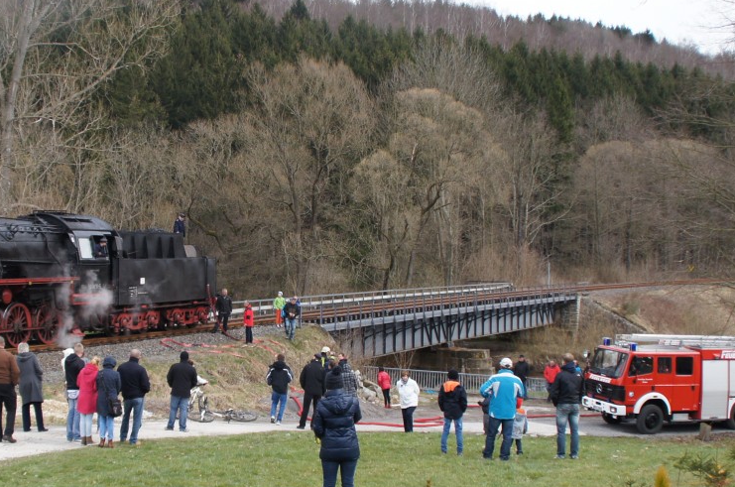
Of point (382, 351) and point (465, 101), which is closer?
point (382, 351)

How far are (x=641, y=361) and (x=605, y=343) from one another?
199cm

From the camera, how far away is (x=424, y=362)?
2197 inches

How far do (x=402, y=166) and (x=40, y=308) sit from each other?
32.2 metres

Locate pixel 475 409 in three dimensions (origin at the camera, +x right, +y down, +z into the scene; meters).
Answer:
(3.98, 6.14, 33.93)

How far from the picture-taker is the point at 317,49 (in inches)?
2826

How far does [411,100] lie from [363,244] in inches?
382

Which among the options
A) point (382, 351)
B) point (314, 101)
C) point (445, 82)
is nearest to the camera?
point (382, 351)

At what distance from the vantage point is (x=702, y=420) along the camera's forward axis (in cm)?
2797

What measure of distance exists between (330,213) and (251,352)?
28266mm

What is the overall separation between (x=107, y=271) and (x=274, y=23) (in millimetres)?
49662

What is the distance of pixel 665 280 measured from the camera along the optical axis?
67683mm

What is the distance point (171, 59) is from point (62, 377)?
44.2m

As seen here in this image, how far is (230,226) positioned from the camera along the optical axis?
5898 centimetres

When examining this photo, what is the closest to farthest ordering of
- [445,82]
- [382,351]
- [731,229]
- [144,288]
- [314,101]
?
[731,229] < [144,288] < [382,351] < [314,101] < [445,82]

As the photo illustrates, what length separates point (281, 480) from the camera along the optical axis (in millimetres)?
13456

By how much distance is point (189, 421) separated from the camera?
21.8m

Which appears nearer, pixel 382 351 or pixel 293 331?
pixel 293 331

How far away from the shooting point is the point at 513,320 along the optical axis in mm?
58816

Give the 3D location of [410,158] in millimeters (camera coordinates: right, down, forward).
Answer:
(2578, -5252, 57123)

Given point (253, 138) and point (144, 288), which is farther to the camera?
point (253, 138)

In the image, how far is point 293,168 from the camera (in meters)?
56.1

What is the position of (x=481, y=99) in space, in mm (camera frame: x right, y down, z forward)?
(8808, -11191, 72888)
